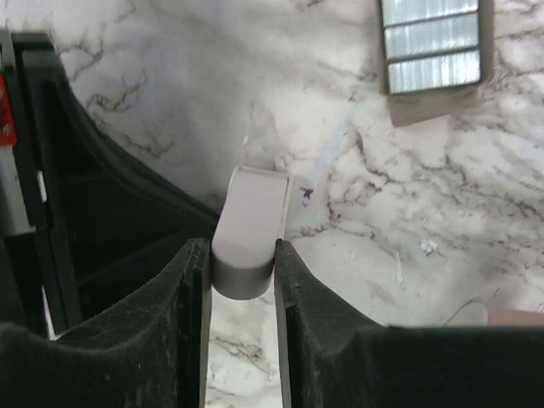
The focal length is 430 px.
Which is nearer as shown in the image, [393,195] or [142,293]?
[142,293]

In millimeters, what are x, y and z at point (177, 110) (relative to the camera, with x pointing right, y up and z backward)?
(-46, 45, -206)

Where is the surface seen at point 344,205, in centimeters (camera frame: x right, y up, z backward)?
(3.4, -0.1, -20.5)

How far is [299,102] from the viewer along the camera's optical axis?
0.194m

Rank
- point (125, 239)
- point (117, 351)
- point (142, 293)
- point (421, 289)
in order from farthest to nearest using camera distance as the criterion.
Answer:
point (421, 289) → point (125, 239) → point (142, 293) → point (117, 351)

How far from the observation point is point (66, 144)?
130mm

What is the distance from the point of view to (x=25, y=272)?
13.8 cm

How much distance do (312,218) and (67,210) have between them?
0.111 meters

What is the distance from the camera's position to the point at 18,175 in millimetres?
120

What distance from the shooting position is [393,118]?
187 mm

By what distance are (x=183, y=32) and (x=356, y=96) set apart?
0.084 metres

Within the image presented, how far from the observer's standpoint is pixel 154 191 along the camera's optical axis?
162 millimetres

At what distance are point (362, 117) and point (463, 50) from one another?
0.154 feet

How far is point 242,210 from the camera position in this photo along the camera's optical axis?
0.157m

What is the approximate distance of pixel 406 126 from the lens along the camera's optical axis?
0.189 meters

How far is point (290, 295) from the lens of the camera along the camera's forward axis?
9.4cm

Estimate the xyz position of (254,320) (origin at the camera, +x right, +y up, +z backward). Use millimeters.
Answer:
(-9, -63, -234)

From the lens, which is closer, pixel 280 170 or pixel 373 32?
pixel 373 32

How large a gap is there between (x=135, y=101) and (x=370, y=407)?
201 mm

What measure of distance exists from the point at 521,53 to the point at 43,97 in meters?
0.175

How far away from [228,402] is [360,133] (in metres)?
0.174

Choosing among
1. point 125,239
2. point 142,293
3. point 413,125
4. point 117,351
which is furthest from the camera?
point 413,125

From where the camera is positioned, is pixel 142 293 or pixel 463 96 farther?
pixel 463 96
